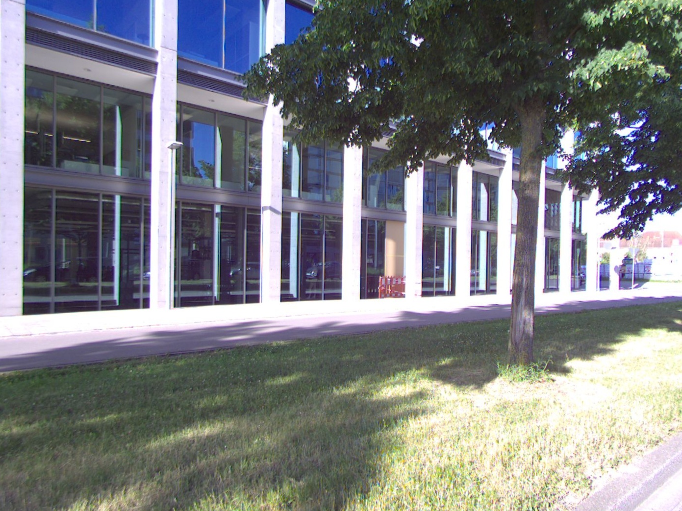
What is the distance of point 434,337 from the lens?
9642mm

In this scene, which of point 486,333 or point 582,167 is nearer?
point 486,333

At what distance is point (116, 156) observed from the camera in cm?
1668

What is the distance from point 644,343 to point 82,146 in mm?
24638

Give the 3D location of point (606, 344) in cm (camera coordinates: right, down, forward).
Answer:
(498, 160, 916)

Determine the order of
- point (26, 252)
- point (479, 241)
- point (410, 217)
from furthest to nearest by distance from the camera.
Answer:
point (479, 241)
point (410, 217)
point (26, 252)

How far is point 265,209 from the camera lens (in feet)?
54.3

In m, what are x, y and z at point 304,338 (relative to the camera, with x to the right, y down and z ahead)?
(-0.74, 1.61, 9.74)

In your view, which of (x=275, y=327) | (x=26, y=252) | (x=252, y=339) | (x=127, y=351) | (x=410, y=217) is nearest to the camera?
(x=127, y=351)

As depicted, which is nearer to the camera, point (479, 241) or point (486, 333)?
point (486, 333)

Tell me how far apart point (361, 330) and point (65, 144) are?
21047 mm

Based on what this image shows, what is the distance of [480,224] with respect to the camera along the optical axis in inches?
1084

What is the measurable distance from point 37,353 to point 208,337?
2.83m

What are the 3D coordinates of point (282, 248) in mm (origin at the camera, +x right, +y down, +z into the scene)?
(-2004, -243, 16604)

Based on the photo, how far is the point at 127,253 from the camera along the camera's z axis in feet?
54.6

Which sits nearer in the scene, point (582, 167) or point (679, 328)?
point (679, 328)

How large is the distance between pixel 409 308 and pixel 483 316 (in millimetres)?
2427

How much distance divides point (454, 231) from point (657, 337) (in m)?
19.1

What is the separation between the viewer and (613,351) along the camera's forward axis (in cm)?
829

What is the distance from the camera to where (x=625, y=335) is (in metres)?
10.1

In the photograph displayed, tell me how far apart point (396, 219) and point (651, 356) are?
1595 centimetres

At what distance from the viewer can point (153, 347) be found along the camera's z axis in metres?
8.38

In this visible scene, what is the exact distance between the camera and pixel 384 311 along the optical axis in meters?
14.6
